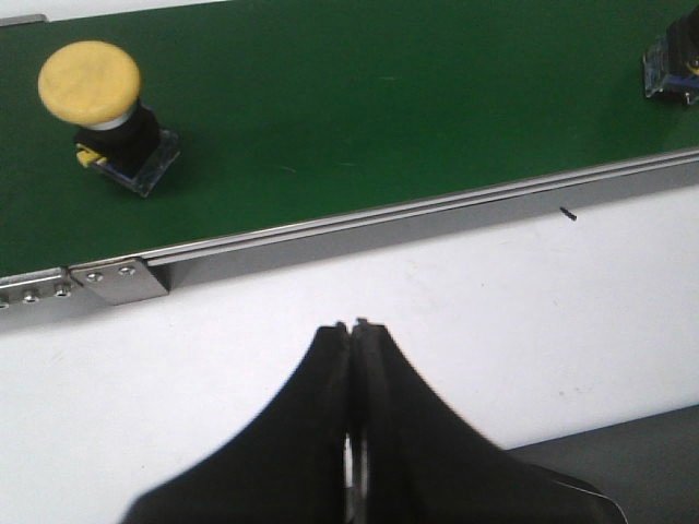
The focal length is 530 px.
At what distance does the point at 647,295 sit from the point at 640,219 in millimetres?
55

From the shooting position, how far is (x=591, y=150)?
1.027 feet

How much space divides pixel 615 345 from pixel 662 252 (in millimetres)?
79

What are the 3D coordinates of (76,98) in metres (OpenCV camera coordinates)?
(-0.107, -0.054, 0.211)

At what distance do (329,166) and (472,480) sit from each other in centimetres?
24.3

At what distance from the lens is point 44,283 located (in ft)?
0.86

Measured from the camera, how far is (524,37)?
0.34 meters

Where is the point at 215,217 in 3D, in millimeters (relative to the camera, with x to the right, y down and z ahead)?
(-70, -10, 279)

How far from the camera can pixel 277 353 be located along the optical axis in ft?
1.07

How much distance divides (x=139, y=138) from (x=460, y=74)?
0.19 m

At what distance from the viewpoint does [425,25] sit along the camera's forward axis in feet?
1.09

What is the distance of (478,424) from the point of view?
0.32m

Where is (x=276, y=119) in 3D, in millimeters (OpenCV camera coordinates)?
(-41, -67, 302)

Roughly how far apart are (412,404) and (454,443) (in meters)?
0.01

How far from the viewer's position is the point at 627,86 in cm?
33.1

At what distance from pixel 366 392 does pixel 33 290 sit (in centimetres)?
23.5

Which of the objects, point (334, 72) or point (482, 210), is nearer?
point (334, 72)

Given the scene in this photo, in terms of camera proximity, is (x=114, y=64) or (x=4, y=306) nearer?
(x=114, y=64)

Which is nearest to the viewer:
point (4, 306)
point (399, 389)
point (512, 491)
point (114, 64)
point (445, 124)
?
point (512, 491)

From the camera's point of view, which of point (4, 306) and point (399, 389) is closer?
point (399, 389)

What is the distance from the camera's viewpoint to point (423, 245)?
0.36 metres

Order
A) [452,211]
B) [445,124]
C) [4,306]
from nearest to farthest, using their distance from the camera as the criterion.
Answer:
1. [4,306]
2. [445,124]
3. [452,211]

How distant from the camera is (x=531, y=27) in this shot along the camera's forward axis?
0.34 m
